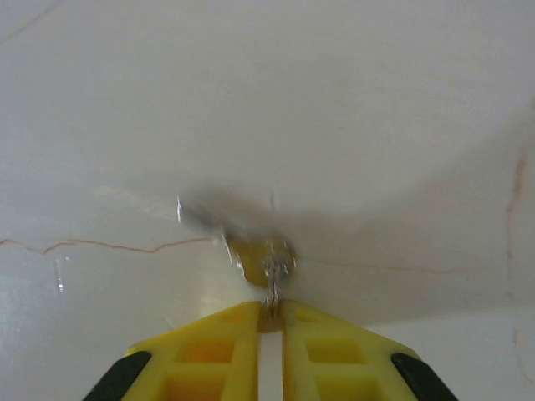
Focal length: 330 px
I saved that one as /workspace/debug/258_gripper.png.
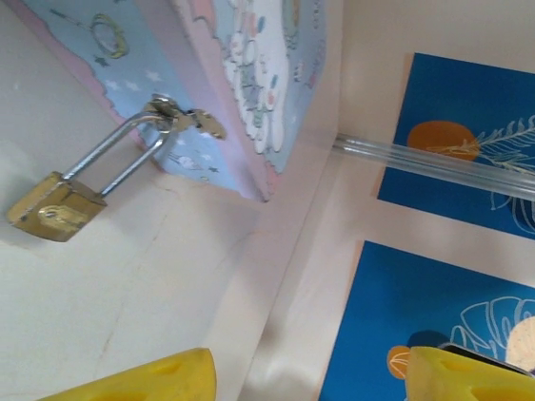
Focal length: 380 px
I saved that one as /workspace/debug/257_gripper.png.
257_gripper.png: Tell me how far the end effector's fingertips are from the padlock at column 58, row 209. 12.5 centimetres
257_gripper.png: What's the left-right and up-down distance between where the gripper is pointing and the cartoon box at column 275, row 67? Left 1.8 centimetres and up 6.0 centimetres
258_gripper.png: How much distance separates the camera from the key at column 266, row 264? 8.8 centimetres
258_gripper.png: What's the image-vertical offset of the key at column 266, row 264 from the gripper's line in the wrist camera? Up 1.7 centimetres
